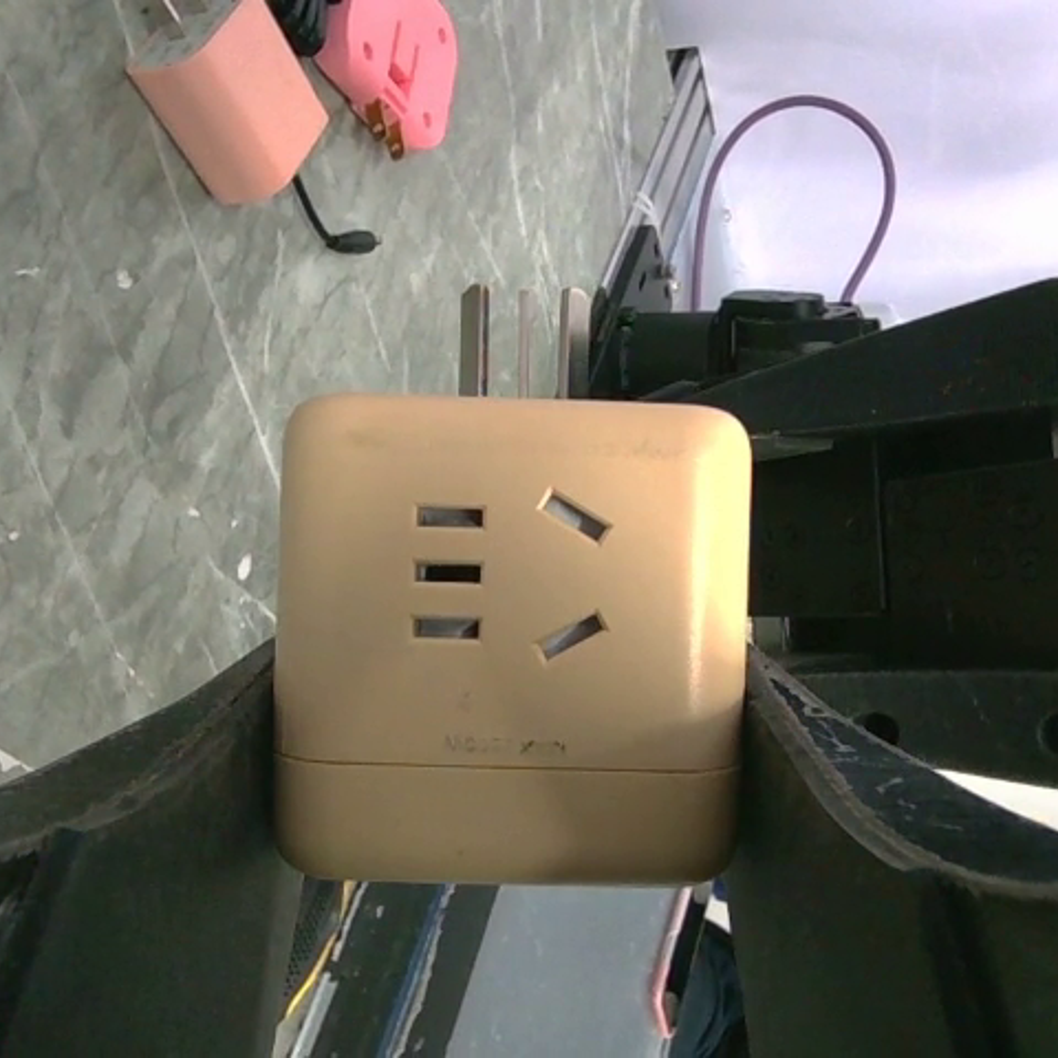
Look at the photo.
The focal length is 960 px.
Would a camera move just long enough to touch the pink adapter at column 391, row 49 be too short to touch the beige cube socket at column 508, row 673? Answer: no
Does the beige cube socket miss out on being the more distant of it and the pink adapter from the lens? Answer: yes
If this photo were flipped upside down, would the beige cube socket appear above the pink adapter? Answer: yes
